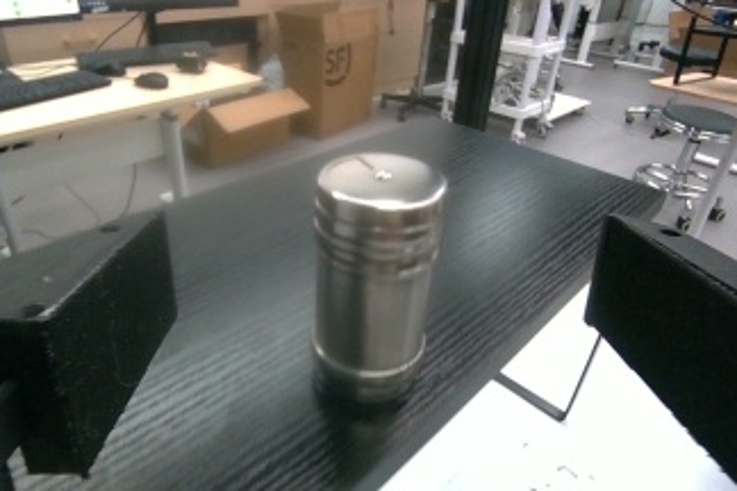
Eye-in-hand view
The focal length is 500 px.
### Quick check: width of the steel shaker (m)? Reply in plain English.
Around 0.035 m across.

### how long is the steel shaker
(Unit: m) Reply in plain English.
Around 0.086 m long.

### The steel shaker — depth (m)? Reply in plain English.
0.145 m, roughly.

